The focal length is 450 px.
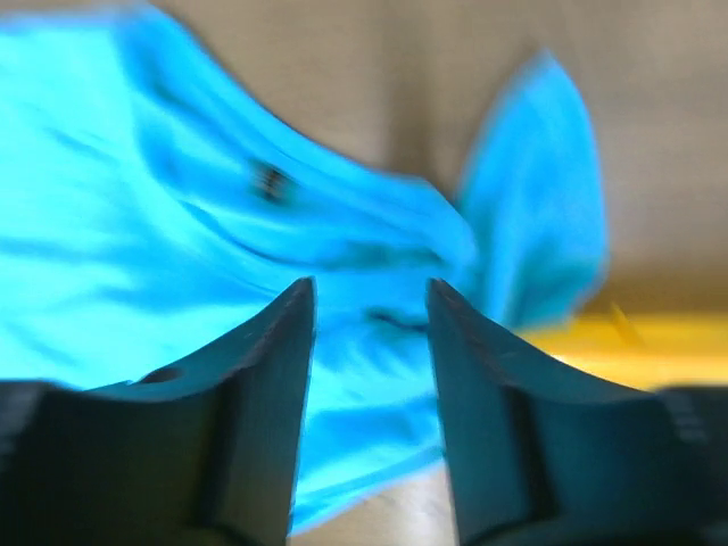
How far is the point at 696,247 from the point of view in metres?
0.231

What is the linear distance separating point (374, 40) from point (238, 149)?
0.312 ft

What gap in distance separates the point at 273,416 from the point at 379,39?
0.683 feet

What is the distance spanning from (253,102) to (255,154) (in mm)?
27

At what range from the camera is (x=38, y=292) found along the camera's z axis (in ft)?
0.895

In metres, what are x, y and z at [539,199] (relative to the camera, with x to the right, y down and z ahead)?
(0.093, -0.038, 0.237)

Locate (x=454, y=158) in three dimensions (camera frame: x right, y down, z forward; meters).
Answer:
(0.048, -0.061, 0.241)

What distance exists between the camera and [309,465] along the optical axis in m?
0.283

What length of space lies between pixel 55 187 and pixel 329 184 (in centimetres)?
16.3

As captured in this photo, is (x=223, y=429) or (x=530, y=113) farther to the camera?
(x=530, y=113)

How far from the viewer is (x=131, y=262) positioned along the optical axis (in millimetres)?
267

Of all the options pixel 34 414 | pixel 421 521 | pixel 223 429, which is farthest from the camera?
pixel 421 521

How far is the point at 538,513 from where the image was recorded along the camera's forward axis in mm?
61

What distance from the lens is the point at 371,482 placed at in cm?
29.2

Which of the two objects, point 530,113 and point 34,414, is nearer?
point 34,414

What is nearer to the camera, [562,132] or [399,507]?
[562,132]

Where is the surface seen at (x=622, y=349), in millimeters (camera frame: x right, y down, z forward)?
(121, 37, 208)

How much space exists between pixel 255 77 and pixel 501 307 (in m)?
0.185

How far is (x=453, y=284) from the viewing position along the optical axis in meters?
0.249

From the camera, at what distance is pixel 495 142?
234mm

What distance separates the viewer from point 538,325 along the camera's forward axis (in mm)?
238

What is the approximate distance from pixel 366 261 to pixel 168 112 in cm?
13.6

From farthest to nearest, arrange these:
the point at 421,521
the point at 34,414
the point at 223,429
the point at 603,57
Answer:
the point at 421,521 > the point at 603,57 > the point at 223,429 > the point at 34,414
